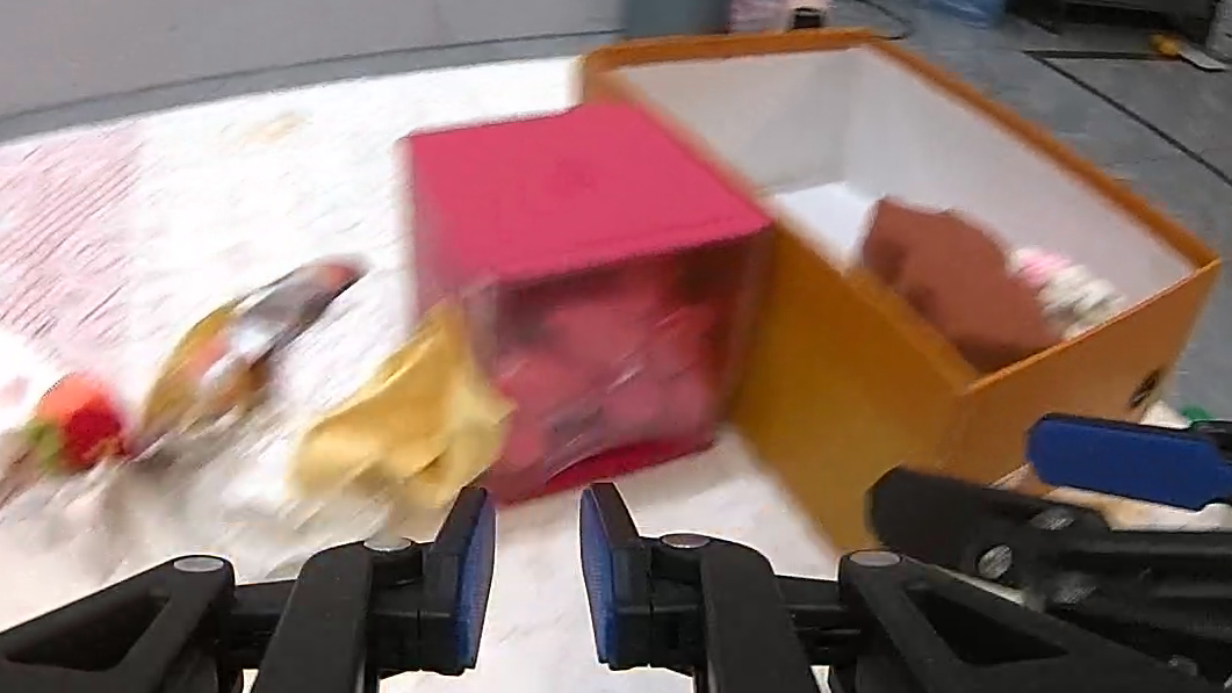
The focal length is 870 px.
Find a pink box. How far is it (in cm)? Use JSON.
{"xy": [604, 260], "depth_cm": 28.8}
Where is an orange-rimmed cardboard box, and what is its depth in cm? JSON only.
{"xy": [823, 123], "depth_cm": 53.9}
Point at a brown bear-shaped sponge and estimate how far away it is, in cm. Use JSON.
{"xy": [939, 260], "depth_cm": 34.1}
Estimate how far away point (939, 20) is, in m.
2.27
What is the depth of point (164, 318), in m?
0.43
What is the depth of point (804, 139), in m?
0.54
